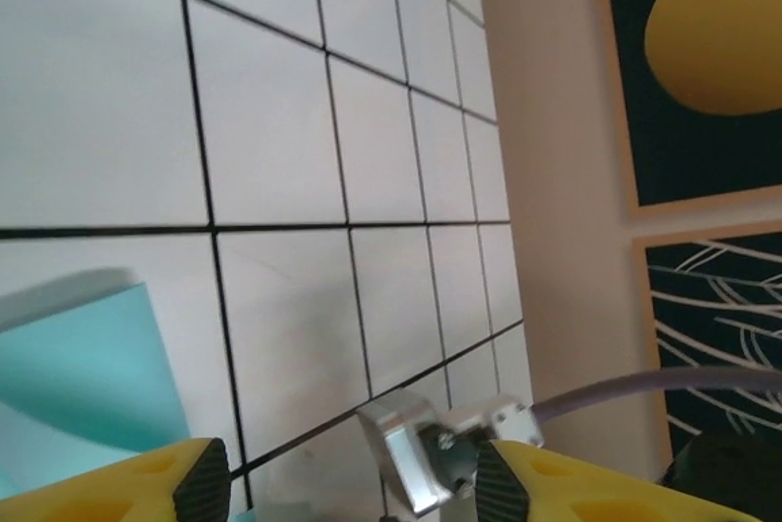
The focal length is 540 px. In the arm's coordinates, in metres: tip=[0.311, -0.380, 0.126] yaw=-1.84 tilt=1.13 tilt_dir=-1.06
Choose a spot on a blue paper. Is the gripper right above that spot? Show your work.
Blue paper: at (68, 393)
Spot straight below the gripper: (26, 435)
Gap right in the image ≈ 0.011 m
Gap up in the image ≈ 0.011 m
Image right, in the arm's axes = (cos(yaw), sin(yaw)) = (cos(-1.84), sin(-1.84)) = (-0.266, -0.964)
Image up, in the arm's axes = (-sin(yaw), cos(yaw)) = (0.964, -0.266)
Move = gap right × image right + gap up × image up = 0.011 × (-0.266, -0.964) + 0.011 × (0.964, -0.266) = (0.008, -0.014) m
Target = tip + move = (0.311, -0.380) + (0.008, -0.014) = (0.319, -0.394) m
Length of the move = √(0.008² + (-0.014)²) = 0.016 m
Lined up (within 0.02 m)? 0.016 < 0.02, so yes
